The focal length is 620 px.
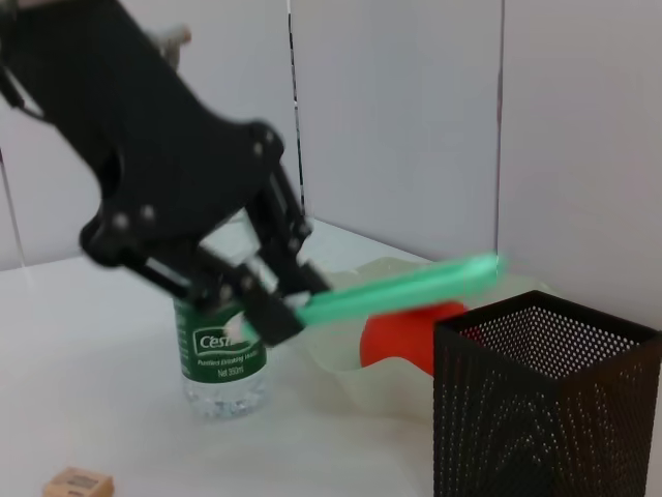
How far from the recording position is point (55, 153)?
2.652 ft

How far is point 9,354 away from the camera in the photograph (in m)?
0.55

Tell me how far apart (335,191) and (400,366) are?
0.58 m

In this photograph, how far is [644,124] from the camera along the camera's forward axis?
19.85 inches

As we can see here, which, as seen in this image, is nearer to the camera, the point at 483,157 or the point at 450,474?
the point at 450,474

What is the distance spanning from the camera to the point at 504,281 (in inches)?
20.56

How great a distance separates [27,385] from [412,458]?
0.31m

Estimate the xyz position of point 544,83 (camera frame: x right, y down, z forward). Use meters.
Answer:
(0.189, -0.152, 0.578)

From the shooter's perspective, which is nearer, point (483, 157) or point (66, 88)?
point (66, 88)

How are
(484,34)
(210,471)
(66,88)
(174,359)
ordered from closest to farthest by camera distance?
(66,88), (210,471), (174,359), (484,34)

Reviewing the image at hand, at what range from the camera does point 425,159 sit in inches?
29.12

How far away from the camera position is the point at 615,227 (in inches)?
21.47

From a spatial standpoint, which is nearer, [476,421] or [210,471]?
[476,421]

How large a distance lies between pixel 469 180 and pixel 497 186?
40 millimetres

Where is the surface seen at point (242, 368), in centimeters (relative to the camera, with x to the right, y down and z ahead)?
(-6.4, 7.9, 42.1)

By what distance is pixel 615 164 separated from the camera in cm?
53.3

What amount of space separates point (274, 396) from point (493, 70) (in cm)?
38.6

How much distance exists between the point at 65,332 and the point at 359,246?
1.233ft

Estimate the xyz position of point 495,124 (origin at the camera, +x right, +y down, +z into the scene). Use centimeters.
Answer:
(16.0, -12.7, 63.8)

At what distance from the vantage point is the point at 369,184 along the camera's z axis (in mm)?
847

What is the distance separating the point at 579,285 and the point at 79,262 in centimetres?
59.4

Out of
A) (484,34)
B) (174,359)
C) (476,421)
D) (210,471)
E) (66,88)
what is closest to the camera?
(66,88)

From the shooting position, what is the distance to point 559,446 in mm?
250
